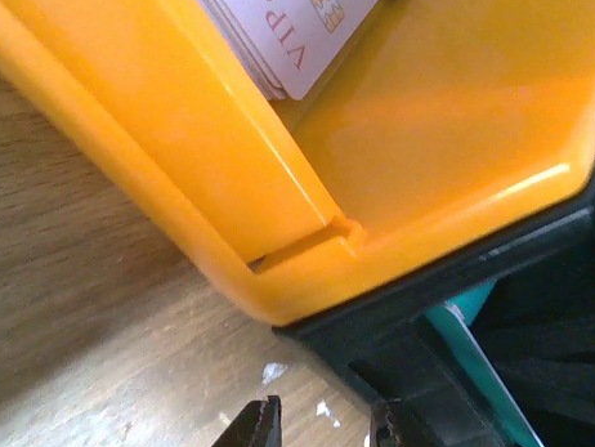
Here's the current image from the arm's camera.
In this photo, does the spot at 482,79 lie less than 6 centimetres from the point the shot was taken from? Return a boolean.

false

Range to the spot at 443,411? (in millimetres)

Somewhere near 124 millimetres.

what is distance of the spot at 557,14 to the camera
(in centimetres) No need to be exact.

I'd estimate 11 centimetres.

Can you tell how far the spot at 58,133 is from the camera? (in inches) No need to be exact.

4 inches or so.

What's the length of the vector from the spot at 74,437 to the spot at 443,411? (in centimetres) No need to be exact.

They're about 9 centimetres apart.

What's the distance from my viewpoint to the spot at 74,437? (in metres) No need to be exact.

I'd estimate 0.11 metres.

